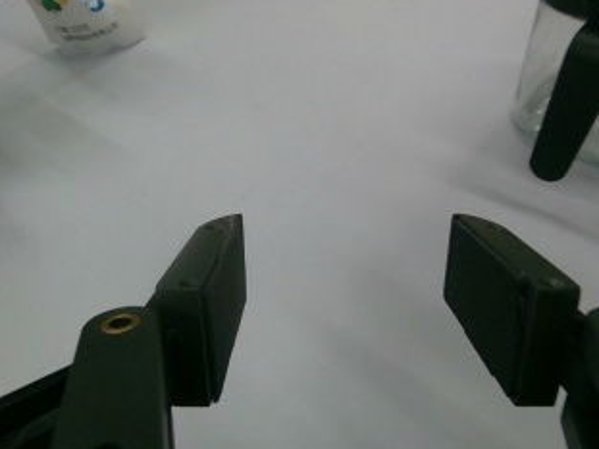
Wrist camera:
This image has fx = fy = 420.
As far as I can tell, pixel (78, 191) is 25.6 centimetres from the camera.
As far as I can tell, pixel (497, 421) is 14.2 centimetres from the camera.
As far as I can tell, pixel (499, 20) is 27.3 centimetres from the camera.
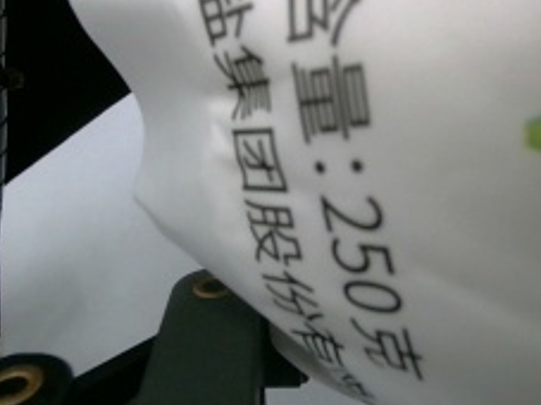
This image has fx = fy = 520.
As far as I can tell, pixel (5, 284) is 31.6 centimetres from the camera.
As far as I can tell, pixel (77, 182) is 35.4 centimetres from the camera.
As far as I can tell, pixel (82, 237) is 30.8 centimetres from the camera.
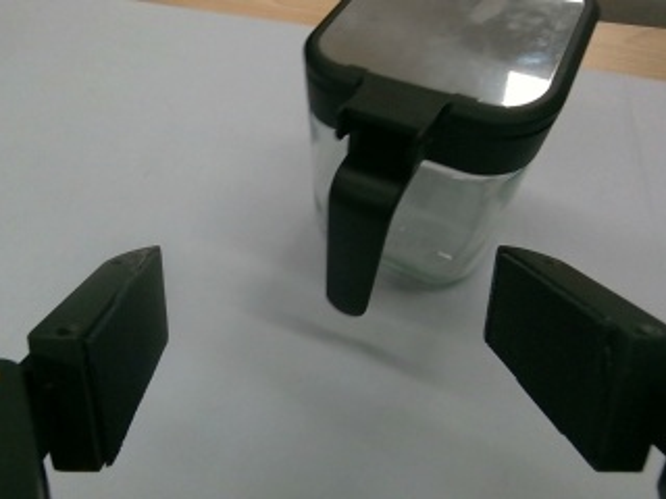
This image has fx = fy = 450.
As far as I can tell, pixel (294, 115) is 24.8 centimetres from the camera.
As far as I can tell, pixel (648, 148) is 22.7 centimetres from the camera.
As far as I can tell, pixel (323, 433) is 15.8 centimetres from the camera.
